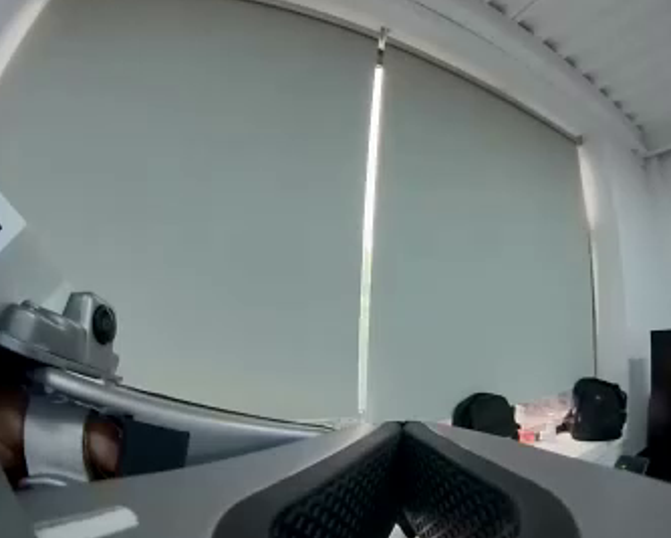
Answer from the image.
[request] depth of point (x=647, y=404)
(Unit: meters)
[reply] 1.4
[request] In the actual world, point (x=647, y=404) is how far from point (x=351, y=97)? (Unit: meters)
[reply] 2.9
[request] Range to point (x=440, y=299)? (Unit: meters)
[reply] 1.3
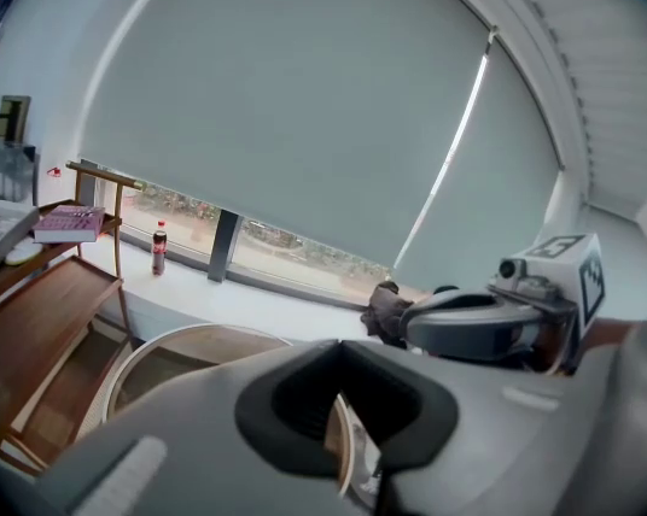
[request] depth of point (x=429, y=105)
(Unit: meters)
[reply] 0.6
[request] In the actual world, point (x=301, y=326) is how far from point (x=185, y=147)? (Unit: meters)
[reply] 0.9
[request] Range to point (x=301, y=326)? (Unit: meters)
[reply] 0.8
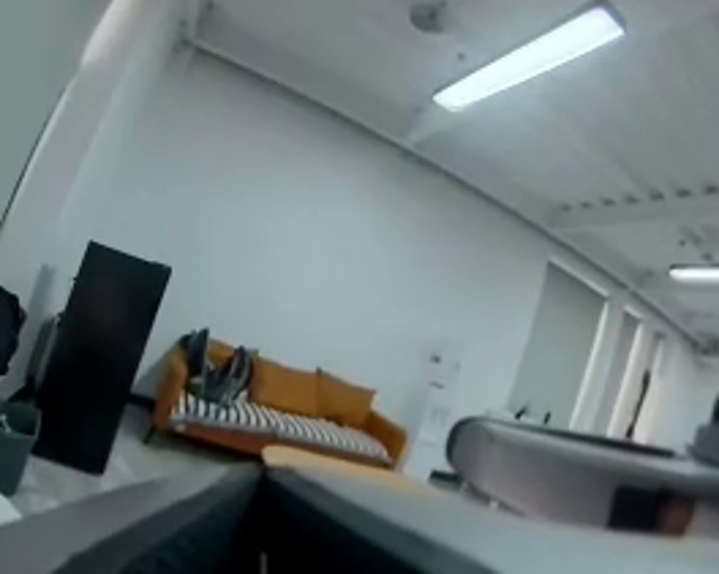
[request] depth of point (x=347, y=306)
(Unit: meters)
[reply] 3.3
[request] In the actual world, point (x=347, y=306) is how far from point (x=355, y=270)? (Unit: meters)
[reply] 0.3
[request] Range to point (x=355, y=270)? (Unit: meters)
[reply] 3.4
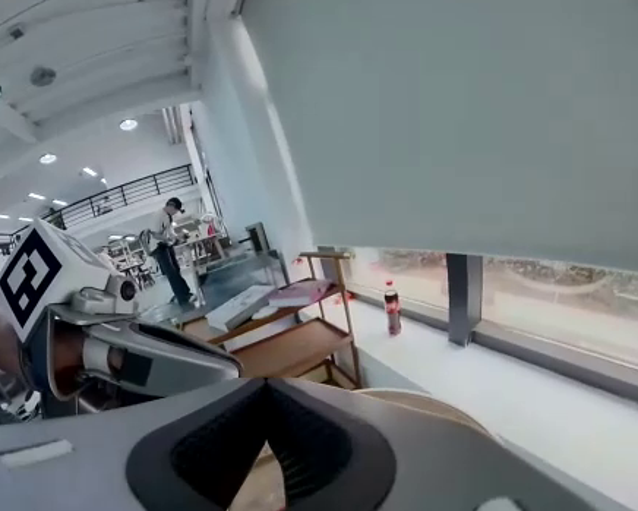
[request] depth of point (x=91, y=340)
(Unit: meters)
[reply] 0.1
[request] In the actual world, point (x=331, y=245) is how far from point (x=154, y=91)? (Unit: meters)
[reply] 2.4
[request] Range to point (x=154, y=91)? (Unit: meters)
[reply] 1.6
